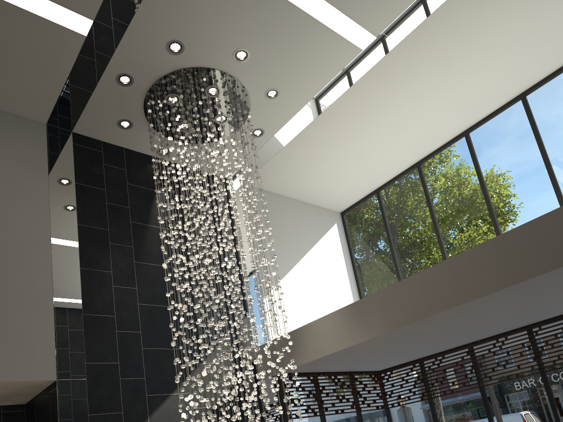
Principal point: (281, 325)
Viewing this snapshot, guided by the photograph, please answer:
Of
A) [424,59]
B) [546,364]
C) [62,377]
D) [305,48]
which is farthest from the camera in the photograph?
[546,364]

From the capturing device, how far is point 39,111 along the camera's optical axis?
550 centimetres

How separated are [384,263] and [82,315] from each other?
512 centimetres

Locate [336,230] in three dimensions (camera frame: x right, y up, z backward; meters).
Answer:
(1.02, 1.76, -8.83)

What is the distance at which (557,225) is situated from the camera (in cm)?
405

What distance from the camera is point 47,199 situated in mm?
5402

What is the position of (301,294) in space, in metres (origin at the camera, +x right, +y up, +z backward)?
(0.32, 0.49, -7.66)

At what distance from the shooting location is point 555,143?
6.27m

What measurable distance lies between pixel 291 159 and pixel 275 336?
3.29 m

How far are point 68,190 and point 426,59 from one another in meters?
4.57

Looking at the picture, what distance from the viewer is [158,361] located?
5.65 meters

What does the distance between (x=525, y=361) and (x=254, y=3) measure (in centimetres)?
540

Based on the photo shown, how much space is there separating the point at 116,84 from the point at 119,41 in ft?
1.89

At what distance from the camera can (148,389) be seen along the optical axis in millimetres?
5467

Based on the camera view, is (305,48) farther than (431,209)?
No

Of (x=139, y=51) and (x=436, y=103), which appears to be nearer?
(x=139, y=51)

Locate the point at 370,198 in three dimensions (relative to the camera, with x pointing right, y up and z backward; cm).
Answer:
(161, 230, -860)

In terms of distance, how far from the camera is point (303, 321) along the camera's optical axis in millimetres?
7492

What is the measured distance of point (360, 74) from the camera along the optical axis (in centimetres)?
578

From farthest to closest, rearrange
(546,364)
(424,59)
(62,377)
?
(546,364), (424,59), (62,377)

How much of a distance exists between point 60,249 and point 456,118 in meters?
5.71

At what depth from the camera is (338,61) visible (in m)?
5.53
